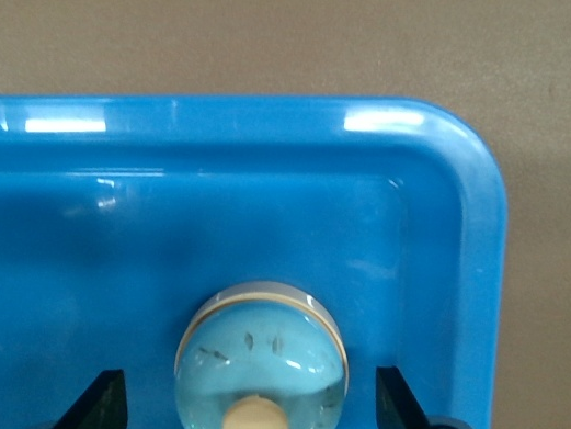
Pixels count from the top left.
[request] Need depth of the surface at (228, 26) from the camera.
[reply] 6.1 inches
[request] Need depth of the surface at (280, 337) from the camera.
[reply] 5.3 inches
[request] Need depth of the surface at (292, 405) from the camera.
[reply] 5.1 inches
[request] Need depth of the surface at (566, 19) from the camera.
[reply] 6.1 inches
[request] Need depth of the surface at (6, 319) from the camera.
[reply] 6.5 inches
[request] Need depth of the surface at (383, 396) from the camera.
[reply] 5.4 inches
